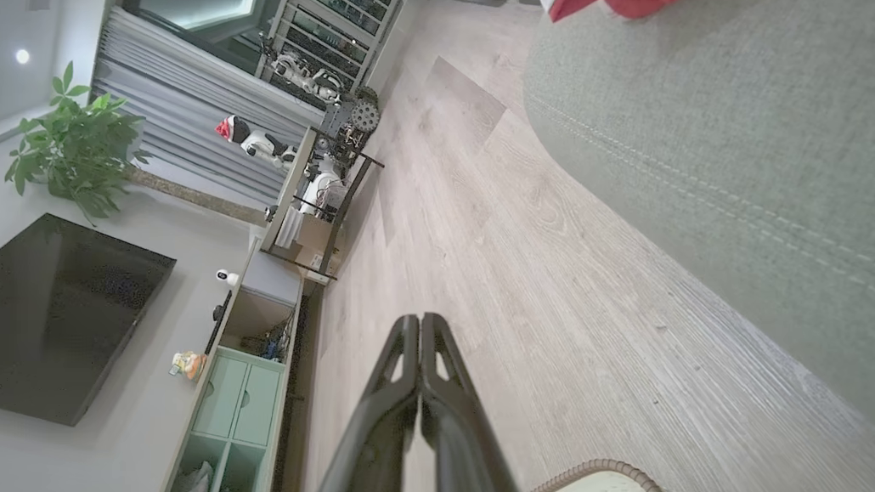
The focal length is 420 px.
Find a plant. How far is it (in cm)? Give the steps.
Position in the image: (79, 149)
Edge pixels: (50, 193), (116, 98)
Size in pixels = sqrt((116 - 50)^2 + (193 - 98)^2) = 116 px
True size ≈ 76.0 cm
Distance from the camera = focal length * true size / size in pixels = 420 * 76.0 / 116 = 275.2 cm
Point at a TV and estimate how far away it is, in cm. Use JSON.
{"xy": [28, 318], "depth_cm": 185.1}
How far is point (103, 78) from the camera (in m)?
3.276
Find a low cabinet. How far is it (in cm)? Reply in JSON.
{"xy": [239, 394], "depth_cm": 181.1}
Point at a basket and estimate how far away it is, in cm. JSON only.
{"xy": [596, 489], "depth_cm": 41.3}
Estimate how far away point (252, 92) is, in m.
3.464
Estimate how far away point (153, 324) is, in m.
2.219
